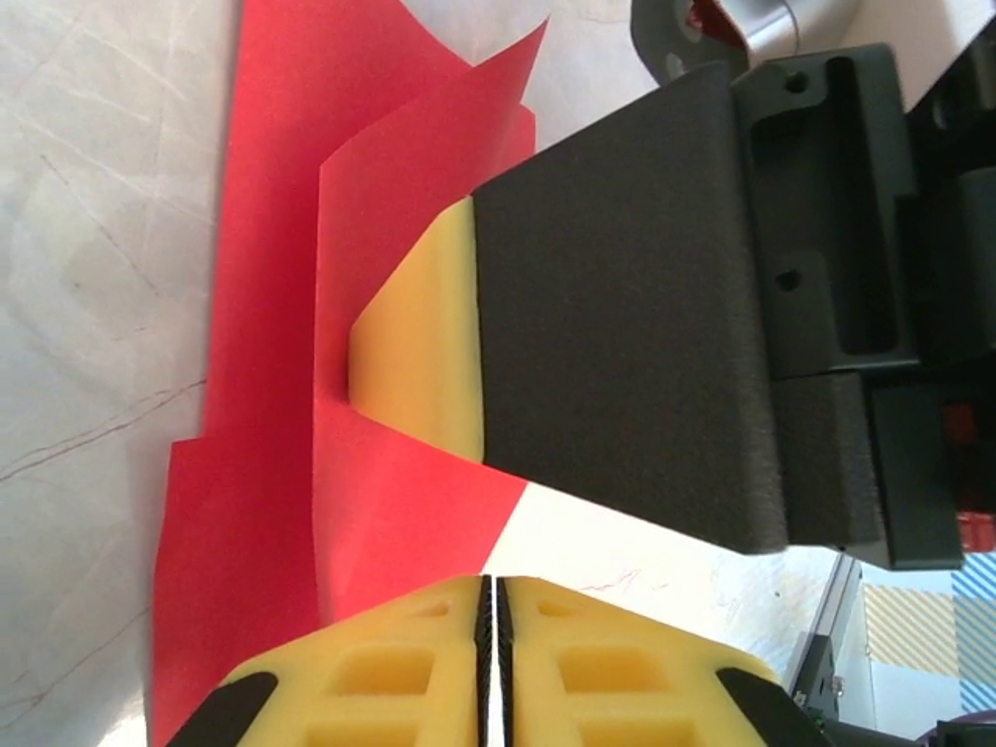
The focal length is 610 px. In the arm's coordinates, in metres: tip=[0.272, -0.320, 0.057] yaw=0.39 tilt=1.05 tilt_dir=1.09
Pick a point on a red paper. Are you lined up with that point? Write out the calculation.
Red paper: at (327, 66)
Where the gripper would land, going straight down: (323, 577)
Offset right in the image: about -0.007 m
Offset up in the image: about 0.102 m
Image right, in the arm's axes = (cos(yaw), sin(yaw)) = (cos(0.39), sin(0.39)) = (0.925, 0.380)
Image up, in the arm's axes = (-sin(yaw), cos(yaw)) = (-0.380, 0.925)
Move = offset right * image right + offset up * image up = -0.007 * (0.925, 0.380) + 0.102 * (-0.380, 0.925) = (-0.045, 0.092) m
Goal = tip + move = (0.272, -0.320) + (-0.045, 0.092) = (0.227, -0.228) m
Distance to move = sqrt((-0.045)^2 + 0.092^2) = 0.102 m
Lined up (within 0.02 m)? 0.102 >= 0.02, so no
